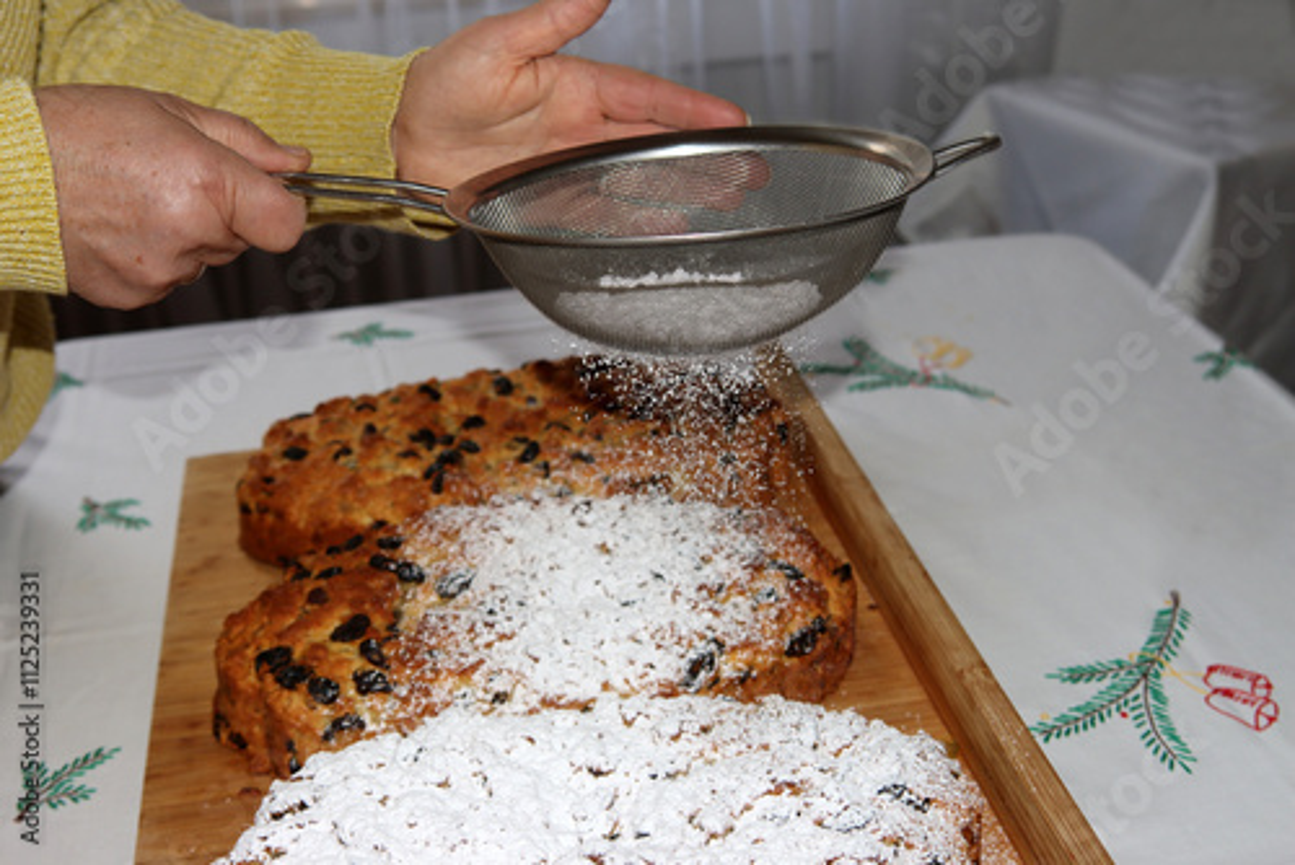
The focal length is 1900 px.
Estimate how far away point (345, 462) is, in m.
0.848
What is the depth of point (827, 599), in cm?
75.7
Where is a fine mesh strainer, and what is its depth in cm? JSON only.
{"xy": [682, 226], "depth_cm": 82.2}
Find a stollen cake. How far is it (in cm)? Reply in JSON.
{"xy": [532, 620], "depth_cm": 73.7}
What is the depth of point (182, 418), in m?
0.966
